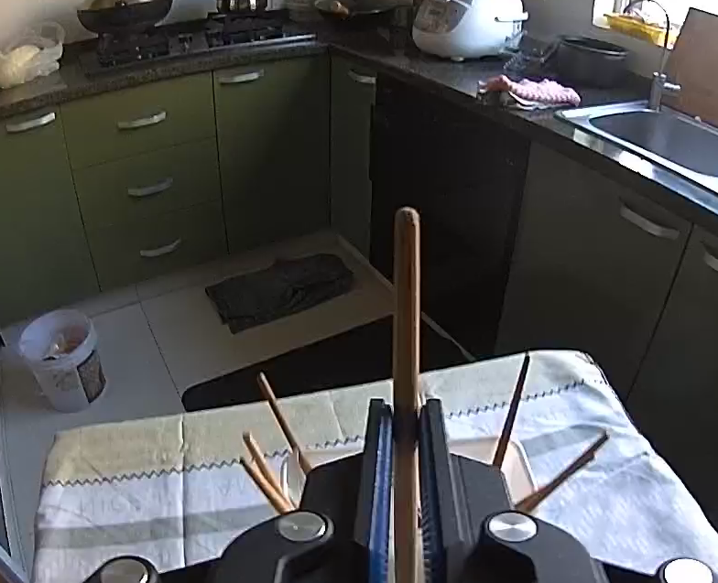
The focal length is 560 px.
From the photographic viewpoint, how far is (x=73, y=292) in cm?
170.3

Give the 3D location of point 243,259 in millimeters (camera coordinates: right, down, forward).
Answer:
(-421, -115, 2020)

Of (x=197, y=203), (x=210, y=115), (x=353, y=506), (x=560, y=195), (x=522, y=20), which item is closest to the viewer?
(x=353, y=506)

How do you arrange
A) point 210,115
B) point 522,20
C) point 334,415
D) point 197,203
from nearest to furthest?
point 334,415, point 522,20, point 210,115, point 197,203

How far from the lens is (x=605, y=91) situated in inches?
51.78

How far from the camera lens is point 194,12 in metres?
1.909

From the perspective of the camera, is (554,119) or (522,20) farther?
(522,20)

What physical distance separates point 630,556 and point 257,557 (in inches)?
18.19

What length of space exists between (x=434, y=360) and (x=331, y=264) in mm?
608

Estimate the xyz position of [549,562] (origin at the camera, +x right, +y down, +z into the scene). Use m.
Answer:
(0.027, 0.040, 0.072)

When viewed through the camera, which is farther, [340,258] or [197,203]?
[340,258]

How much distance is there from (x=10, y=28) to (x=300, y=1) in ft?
3.686

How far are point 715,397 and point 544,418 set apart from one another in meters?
0.562

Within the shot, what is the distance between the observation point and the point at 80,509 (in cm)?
45.0

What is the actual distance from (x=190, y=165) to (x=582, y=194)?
118.8 centimetres

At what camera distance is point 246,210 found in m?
1.897

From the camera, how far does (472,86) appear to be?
1270 mm

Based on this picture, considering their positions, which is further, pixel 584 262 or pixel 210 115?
pixel 210 115

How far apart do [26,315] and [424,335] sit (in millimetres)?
1308

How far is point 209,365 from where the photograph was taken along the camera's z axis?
1.647 metres

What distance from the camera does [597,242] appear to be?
1030 mm

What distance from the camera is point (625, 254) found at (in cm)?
97.7

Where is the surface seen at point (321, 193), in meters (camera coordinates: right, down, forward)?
(-0.136, -0.353, 2.018)
